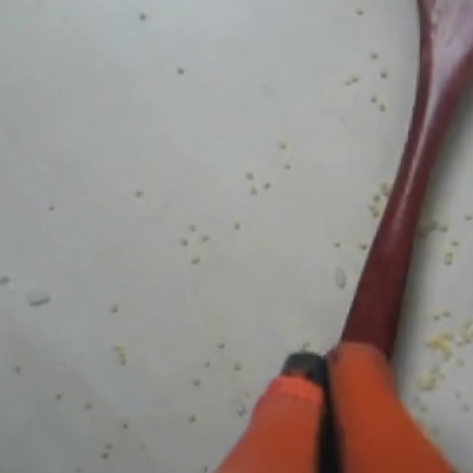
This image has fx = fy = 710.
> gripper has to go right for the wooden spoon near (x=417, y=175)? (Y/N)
Y
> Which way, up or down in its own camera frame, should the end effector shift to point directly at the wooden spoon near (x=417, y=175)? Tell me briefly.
Should be up.
